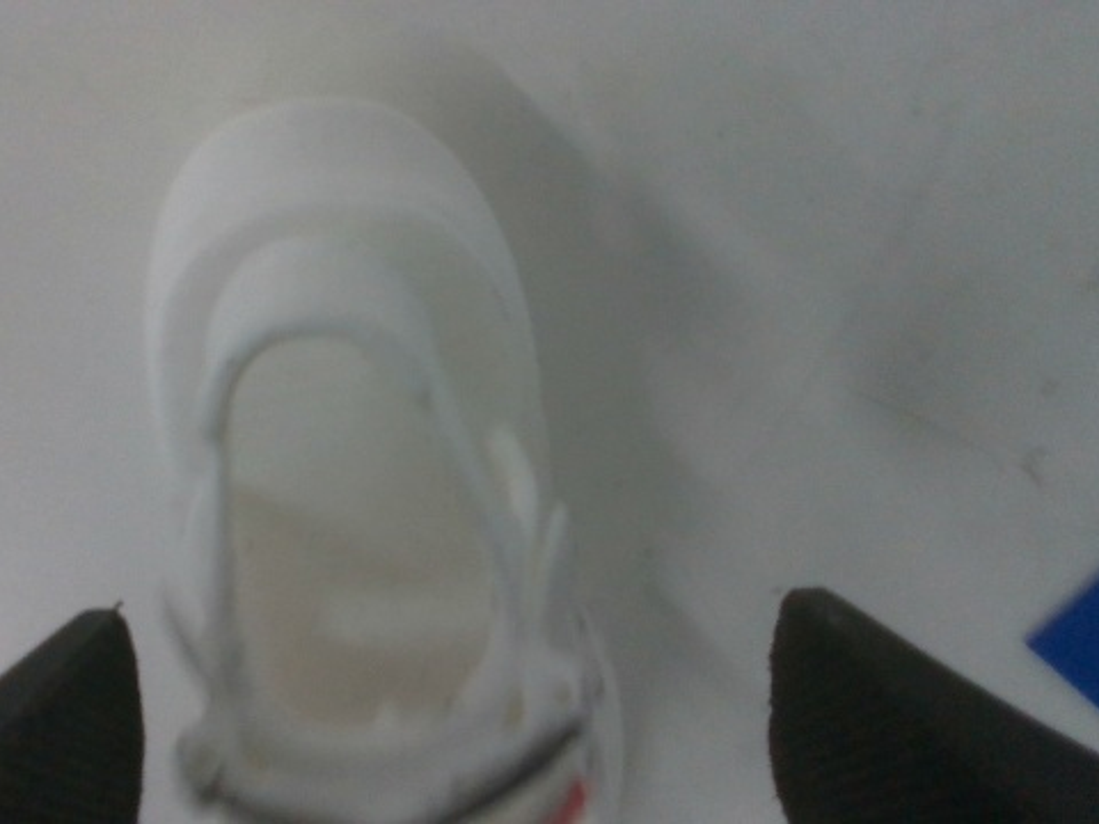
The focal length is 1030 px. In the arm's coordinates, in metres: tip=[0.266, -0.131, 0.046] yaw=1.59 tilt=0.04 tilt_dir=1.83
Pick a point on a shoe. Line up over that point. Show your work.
Shoe: at (353, 436)
Spot straight below the gripper: (446, 531)
Gap right in the picture ≈ -0.013 m
Gap up in the picture ≈ 0.015 m
Picture right, in the arm's axes = (cos(yaw), sin(yaw)) = (cos(1.59), sin(1.59)) = (-0.019, 1.000)
Picture up, in the arm's axes = (-sin(yaw), cos(yaw)) = (-1.000, -0.019)
Move = gap right × picture right + gap up × picture up = -0.013 × (-0.019, 1.000) + 0.015 × (-1.000, -0.019) = (-0.015, -0.013) m
Target = tip + move = (0.266, -0.131) + (-0.015, -0.013) = (0.251, -0.144) m
Distance to move = √((-0.015)² + (-0.013)²) = 0.01985 m
Lined up to begin with (within 0.02 m)? 0.01985 < 0.02, so yes
